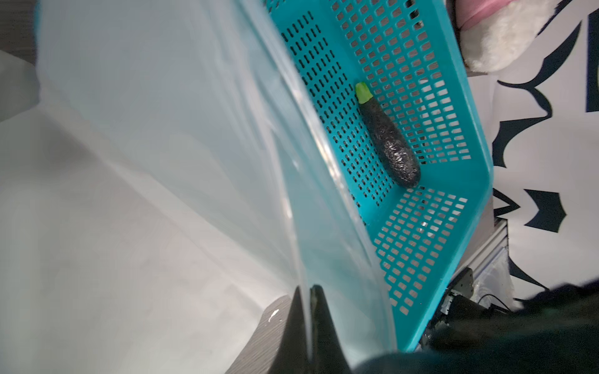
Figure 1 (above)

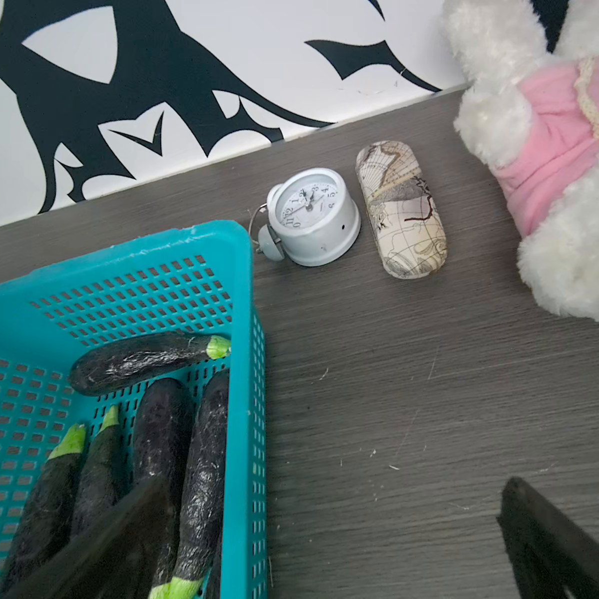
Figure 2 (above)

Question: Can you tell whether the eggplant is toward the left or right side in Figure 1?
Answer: Right.

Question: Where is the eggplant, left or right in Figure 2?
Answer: Left.

